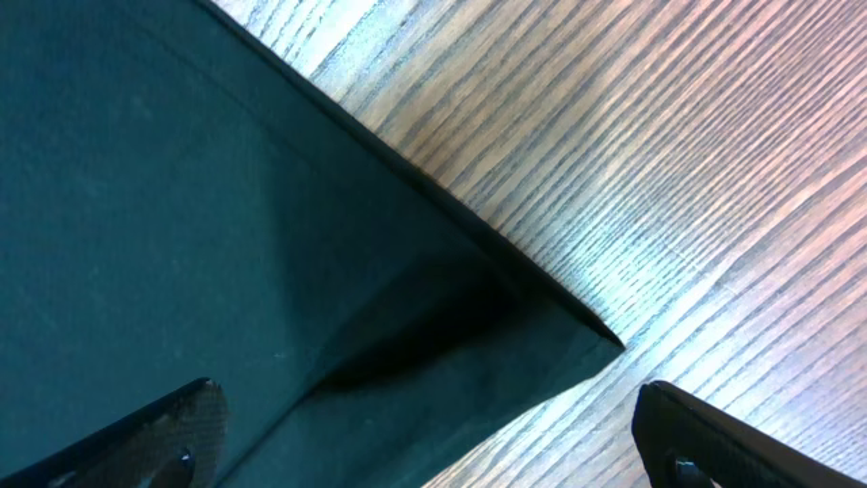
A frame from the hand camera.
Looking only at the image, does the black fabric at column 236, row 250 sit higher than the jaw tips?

yes

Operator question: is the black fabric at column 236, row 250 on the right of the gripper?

no

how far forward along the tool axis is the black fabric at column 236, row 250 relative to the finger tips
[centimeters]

~8 cm

